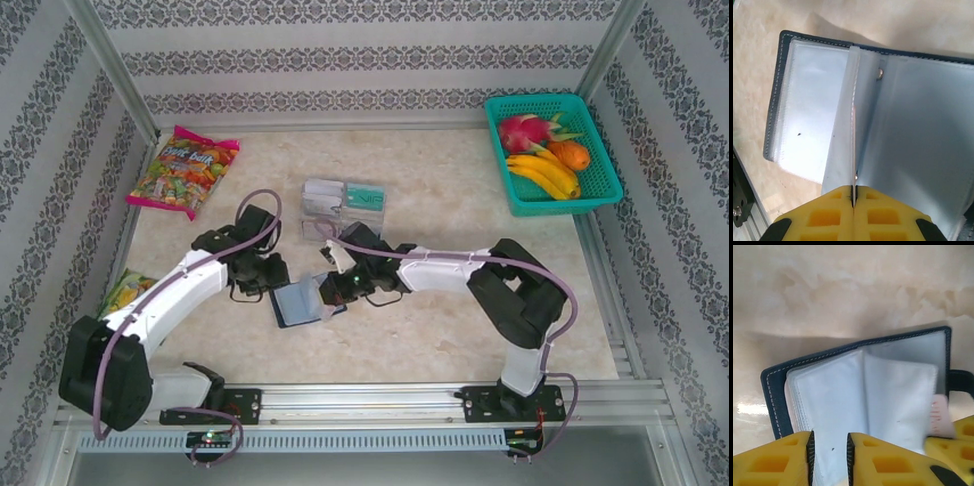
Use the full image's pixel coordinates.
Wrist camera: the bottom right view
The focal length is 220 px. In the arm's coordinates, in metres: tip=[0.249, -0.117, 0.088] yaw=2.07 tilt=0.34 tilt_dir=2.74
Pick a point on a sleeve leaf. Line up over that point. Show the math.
Sleeve leaf: pixel (822, 417)
Going straight down, the gripper lands at: (809, 396)
Offset right in the image ~ 0.008 m
Offset up in the image ~ -0.016 m
Image right, in the arm's axes = (cos(yaw), sin(yaw)) = (cos(2.07), sin(2.07)) = (-0.479, 0.878)
Image up, in the arm's axes = (-sin(yaw), cos(yaw)) = (-0.878, -0.479)
Move = offset right * image right + offset up * image up = 0.008 * (-0.479, 0.878) + (-0.016) * (-0.878, -0.479) = (0.010, 0.015) m
New position = tip + move = (0.249, -0.117) + (0.010, 0.015) = (0.259, -0.102) m
Distance to move = sqrt(0.010**2 + 0.015**2) = 0.018 m
Lined up already (within 0.02 m)? 0.018 < 0.02, so yes
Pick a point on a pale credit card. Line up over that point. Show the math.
Pale credit card: pixel (940, 415)
Going straight down, the gripper lands at: (809, 396)
Offset right in the image ~ 0.082 m
Offset up in the image ~ -0.012 m
Image right, in the arm's axes = (cos(yaw), sin(yaw)) = (cos(2.07), sin(2.07)) = (-0.479, 0.878)
Image up, in the arm's axes = (-sin(yaw), cos(yaw)) = (-0.878, -0.479)
Move = offset right * image right + offset up * image up = 0.082 * (-0.479, 0.878) + (-0.012) * (-0.878, -0.479) = (-0.029, 0.078) m
New position = tip + move = (0.249, -0.117) + (-0.029, 0.078) = (0.220, -0.039) m
Distance to move = sqrt((-0.029)**2 + 0.078**2) = 0.083 m
Lined up already (within 0.02 m)? 0.083 >= 0.02, so no
